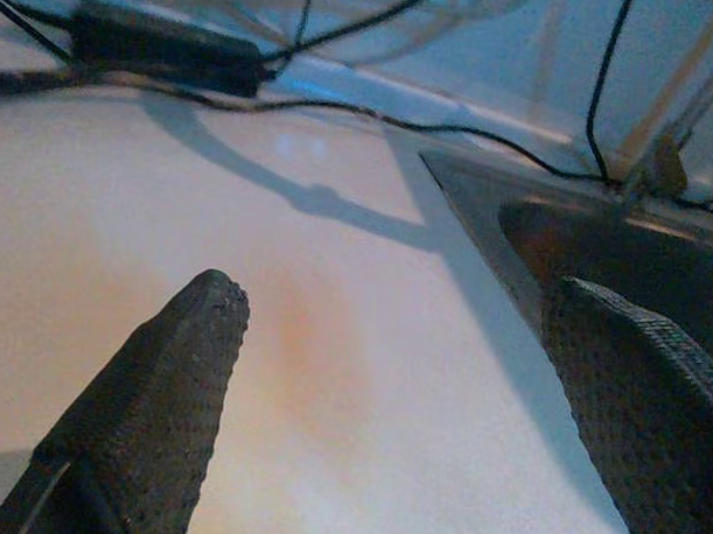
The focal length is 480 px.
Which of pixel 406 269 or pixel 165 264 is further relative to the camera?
pixel 406 269

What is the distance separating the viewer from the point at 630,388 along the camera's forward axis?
0.235 feet

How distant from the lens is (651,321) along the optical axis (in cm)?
7.5

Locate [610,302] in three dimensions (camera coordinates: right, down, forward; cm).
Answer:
(4.4, 0.6, 8.1)

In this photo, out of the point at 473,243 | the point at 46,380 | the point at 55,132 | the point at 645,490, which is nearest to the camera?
the point at 645,490

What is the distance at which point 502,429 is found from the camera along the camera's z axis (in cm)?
18.0

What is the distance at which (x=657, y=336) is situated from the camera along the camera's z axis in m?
0.071

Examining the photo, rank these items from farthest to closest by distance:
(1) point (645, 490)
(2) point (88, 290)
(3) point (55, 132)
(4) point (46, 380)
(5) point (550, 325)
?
1. (3) point (55, 132)
2. (2) point (88, 290)
3. (4) point (46, 380)
4. (5) point (550, 325)
5. (1) point (645, 490)

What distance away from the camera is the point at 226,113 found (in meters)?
0.342

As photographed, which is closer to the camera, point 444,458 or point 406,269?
point 444,458

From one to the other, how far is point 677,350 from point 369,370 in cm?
12.4

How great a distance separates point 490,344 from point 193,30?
320 mm

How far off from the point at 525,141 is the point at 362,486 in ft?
1.435

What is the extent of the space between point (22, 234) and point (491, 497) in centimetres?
19.4

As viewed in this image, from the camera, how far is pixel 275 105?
381 millimetres

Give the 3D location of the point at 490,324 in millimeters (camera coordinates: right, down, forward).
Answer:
(66, 29, 234)

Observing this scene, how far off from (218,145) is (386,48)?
20.9cm

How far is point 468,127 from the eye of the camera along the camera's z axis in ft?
1.551

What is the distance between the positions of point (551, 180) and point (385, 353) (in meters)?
0.364

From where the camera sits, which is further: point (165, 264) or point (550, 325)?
point (165, 264)

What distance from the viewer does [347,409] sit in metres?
0.163

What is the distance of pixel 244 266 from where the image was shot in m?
0.209

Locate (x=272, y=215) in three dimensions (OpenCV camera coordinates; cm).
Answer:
(-4.5, -2.7, 25.2)
